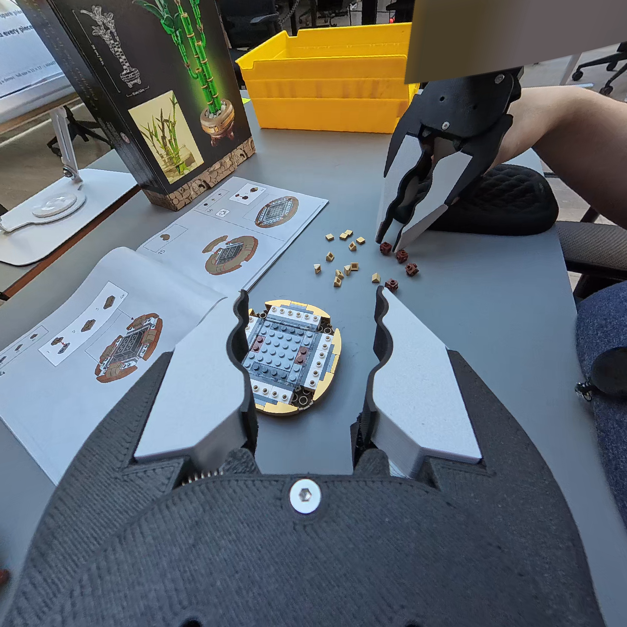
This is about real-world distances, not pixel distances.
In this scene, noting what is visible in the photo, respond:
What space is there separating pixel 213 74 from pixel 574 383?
1.715 ft

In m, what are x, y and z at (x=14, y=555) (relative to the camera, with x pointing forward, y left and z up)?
(0.169, 0.193, -0.156)

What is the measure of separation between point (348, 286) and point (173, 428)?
8.90 inches

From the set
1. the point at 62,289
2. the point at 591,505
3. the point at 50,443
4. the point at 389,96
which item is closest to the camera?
the point at 591,505

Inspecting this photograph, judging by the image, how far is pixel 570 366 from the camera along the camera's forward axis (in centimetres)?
20.5

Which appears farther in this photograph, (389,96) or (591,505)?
(389,96)

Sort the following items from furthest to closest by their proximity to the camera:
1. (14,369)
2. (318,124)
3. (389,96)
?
1. (318,124)
2. (389,96)
3. (14,369)

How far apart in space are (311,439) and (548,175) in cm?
207.8

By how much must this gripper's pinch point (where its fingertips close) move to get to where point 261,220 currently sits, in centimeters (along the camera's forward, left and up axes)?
(19.8, 6.9, 10.9)

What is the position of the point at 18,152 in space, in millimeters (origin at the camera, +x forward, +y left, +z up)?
(2576, 2893, 1575)

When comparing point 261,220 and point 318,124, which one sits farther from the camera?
point 318,124

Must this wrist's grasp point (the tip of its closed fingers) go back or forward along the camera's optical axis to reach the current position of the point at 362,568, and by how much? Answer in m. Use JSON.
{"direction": "back", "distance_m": 0.111}

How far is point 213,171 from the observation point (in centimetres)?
40.4

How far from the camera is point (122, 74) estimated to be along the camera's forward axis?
27.5cm

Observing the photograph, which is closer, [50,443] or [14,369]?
[50,443]

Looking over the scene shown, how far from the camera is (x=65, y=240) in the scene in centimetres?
36.2

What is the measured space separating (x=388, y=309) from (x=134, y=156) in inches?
15.27

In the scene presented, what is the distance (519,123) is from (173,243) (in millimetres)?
388

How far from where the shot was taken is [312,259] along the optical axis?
0.302m

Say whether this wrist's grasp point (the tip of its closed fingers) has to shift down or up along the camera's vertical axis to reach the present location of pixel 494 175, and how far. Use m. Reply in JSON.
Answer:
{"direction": "up", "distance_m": 0.157}

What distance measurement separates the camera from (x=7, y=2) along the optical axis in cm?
28.5

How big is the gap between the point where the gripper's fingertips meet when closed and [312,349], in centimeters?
7.7

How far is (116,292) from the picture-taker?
28.5 centimetres

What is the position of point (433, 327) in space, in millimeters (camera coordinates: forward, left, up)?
(236, -108, -12)

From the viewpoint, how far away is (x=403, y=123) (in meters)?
0.253

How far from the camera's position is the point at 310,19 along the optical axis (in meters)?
4.747

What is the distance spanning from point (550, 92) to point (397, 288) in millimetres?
214
